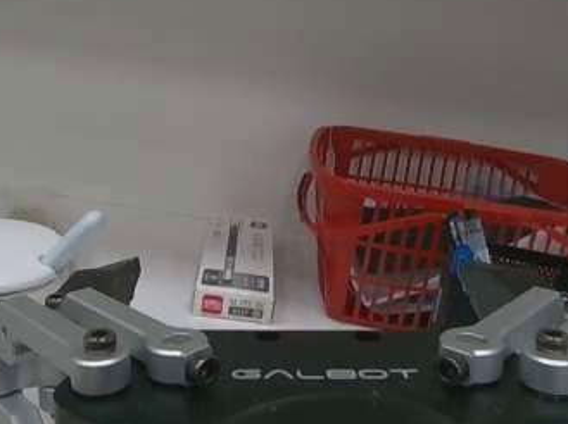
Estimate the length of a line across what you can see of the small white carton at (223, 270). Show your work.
Actual size ≈ 5.7 cm
Opposite edges: (197, 270), (271, 270)
Size in the image = 271 − 197 = 74 px
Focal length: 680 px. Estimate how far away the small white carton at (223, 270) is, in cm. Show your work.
Distance from the camera = focal length × actual size / size in the image = 680 × 5.7 / 74 = 52.4 cm
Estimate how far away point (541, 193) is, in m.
0.613
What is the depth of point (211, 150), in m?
0.646
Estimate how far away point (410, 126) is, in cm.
62.8
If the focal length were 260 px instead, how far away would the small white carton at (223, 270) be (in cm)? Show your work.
Distance from the camera = focal length × actual size / size in the image = 260 × 5.7 / 74 = 20.0 cm
